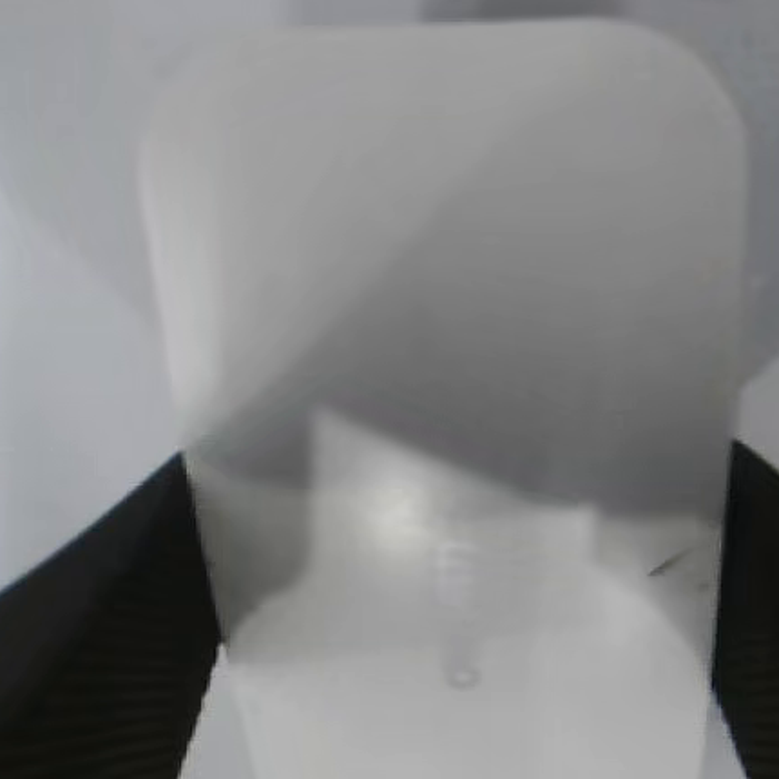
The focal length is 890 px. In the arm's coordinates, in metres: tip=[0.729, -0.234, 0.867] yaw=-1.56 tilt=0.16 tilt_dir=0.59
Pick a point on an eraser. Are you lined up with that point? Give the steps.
Eraser: pixel (446, 326)
Where the gripper would land: (457, 497)
Offset right in the picture ≈ -0.001 m
Offset up in the picture ≈ 0.030 m
Picture right, in the arm's axes = (cos(yaw), sin(yaw)) = (cos(-1.56), sin(-1.56)) = (0.011, -1.000)
Picture up, in the arm's axes = (-sin(yaw), cos(yaw)) = (1.000, 0.011)
Move = offset right * picture right + offset up * picture up = -0.001 * (0.011, -1.000) + 0.030 * (1.000, 0.011) = (0.030, 0.001) m
Target = tip + move = (0.729, -0.234) + (0.030, 0.001) = (0.759, -0.233) m
Length of the move = sqrt(0.030^2 + 0.001^2) = 0.030 m
Lined up (within 0.02 m)? 0.030 >= 0.02, so no
